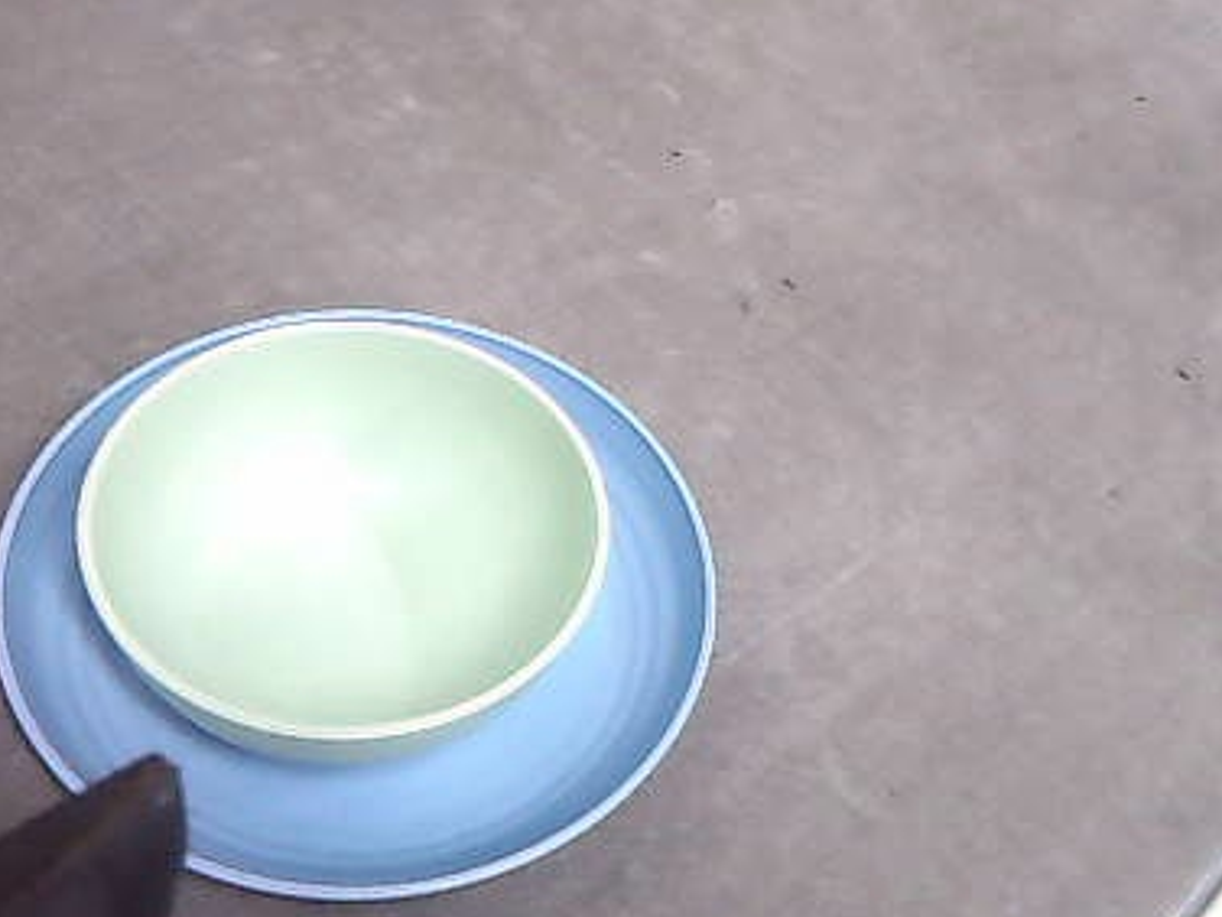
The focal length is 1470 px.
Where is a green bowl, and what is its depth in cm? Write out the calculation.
Position in the image: (346, 521)
Opposite edges: (117, 645), (567, 419)
Span in pixels = sqrt((567 - 117)^2 + (645 - 419)^2) = 504 px
True span: about 14.2 cm
Depth = focal length * true span / span in pixels = 1470 * 14.2 / 504 = 41.4 cm
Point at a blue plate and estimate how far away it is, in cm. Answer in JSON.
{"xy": [446, 814], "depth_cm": 40.6}
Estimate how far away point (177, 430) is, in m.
0.436
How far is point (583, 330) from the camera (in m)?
0.537
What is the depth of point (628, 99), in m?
0.628
